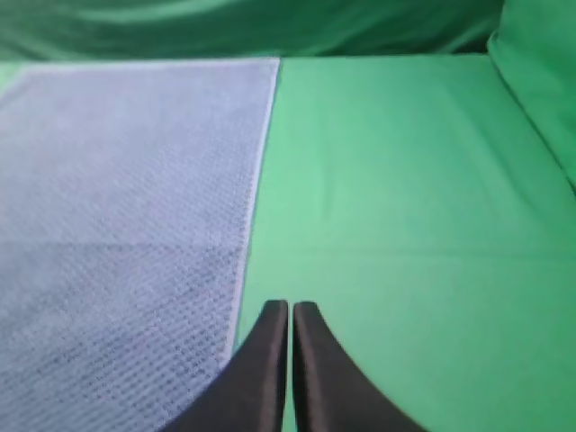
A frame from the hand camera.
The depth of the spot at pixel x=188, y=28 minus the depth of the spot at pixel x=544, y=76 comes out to 175 mm.
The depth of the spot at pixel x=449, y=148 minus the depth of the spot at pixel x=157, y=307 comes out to 134 mm.
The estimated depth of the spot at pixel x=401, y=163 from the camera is 551 mm.
